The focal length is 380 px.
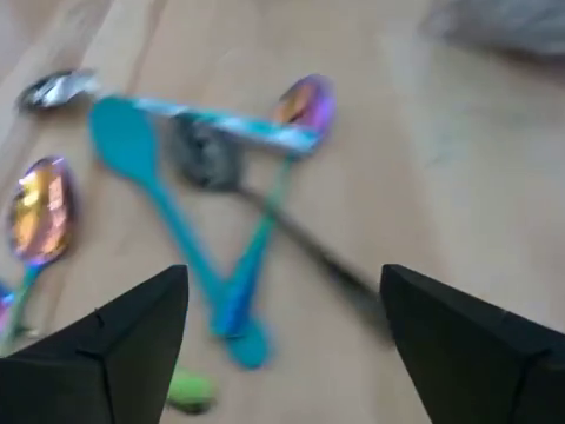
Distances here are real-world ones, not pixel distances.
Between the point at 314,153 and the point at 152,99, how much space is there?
0.120m

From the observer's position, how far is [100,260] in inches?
7.20

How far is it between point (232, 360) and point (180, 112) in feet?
0.483

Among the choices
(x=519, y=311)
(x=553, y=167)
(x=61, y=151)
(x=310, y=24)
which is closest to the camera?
(x=519, y=311)

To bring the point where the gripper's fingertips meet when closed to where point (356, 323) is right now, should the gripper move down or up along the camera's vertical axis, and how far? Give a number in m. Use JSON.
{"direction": "down", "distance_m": 0.033}

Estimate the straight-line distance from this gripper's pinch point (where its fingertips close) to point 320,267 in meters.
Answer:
0.090

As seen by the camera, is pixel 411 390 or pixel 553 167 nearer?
pixel 411 390

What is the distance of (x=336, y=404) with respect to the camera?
0.522 ft

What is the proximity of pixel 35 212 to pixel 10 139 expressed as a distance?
85 millimetres

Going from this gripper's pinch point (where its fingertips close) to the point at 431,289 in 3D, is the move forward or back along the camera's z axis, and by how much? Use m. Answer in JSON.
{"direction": "back", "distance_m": 0.020}

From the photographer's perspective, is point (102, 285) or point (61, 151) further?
point (61, 151)

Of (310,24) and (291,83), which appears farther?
(310,24)

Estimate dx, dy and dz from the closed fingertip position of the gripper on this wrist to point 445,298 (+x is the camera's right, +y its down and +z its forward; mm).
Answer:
(34, -1, -25)

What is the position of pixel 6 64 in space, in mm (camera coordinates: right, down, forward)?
(-208, -112, 269)

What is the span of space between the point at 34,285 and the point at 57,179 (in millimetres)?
53

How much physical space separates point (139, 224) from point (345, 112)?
0.531 ft

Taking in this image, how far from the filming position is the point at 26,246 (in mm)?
170

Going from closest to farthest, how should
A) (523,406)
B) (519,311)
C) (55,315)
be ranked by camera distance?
(523,406), (55,315), (519,311)

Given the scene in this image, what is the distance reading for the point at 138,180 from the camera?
0.691 feet

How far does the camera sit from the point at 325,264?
0.196 meters

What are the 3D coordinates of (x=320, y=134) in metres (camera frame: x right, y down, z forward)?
(0.023, -0.048, 0.242)

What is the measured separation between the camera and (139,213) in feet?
0.666

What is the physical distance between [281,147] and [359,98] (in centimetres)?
9.1

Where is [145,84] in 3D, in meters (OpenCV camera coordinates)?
(-0.100, -0.093, 0.271)

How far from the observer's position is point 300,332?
6.91 inches

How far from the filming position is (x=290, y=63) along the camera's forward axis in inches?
12.05

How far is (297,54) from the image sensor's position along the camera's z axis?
314 mm
